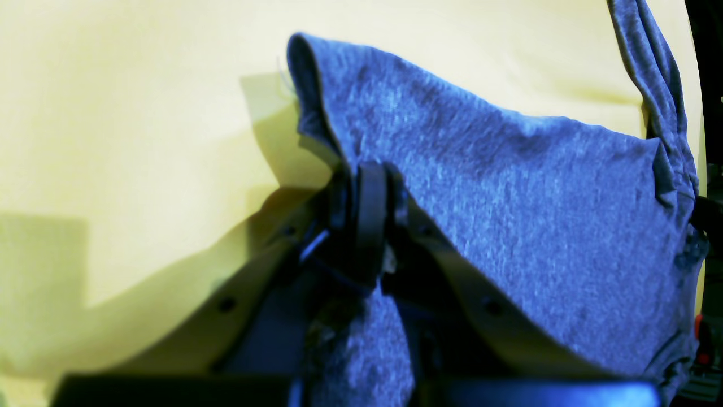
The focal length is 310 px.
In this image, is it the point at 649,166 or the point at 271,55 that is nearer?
the point at 271,55

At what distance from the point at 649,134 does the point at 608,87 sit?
0.300ft

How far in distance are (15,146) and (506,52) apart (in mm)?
221

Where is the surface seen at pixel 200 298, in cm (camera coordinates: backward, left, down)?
(-10.0, 5.4, 3.0)

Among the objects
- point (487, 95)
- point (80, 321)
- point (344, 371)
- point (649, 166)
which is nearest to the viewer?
point (80, 321)

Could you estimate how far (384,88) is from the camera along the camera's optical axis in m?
0.123

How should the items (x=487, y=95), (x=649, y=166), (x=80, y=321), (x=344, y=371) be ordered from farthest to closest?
1. (x=649, y=166)
2. (x=487, y=95)
3. (x=344, y=371)
4. (x=80, y=321)

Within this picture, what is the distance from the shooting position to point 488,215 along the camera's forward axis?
17.0cm

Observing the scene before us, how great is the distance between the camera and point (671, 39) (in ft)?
1.207

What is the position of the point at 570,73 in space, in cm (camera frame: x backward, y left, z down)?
(-22.9, -15.3, -10.0)

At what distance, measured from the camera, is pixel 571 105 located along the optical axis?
0.229 meters

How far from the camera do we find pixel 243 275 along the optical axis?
72mm

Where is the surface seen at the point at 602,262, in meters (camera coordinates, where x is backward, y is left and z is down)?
(-0.246, -0.189, 0.045)

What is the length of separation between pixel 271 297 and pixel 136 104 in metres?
0.072

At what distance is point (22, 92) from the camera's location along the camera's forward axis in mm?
77

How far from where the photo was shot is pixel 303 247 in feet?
0.276

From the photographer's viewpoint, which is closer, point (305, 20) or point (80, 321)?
point (80, 321)

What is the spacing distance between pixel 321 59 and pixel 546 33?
188 mm

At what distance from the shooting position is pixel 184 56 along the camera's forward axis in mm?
97

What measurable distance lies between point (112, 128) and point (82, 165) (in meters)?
0.013

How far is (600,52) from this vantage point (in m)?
0.257

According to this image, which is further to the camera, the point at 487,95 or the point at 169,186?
the point at 487,95

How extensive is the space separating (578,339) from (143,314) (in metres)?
0.267
